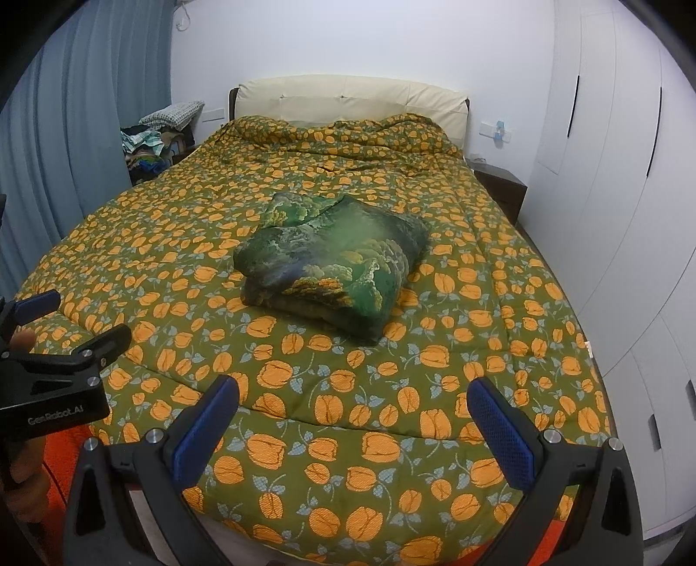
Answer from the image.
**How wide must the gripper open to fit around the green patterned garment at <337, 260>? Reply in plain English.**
It measures about 24.4 cm.

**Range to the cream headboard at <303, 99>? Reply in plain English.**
136.0 cm.

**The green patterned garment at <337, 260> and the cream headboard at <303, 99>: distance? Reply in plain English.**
~161.1 cm

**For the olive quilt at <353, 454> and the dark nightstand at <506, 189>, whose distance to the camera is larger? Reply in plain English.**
Looks like the dark nightstand.

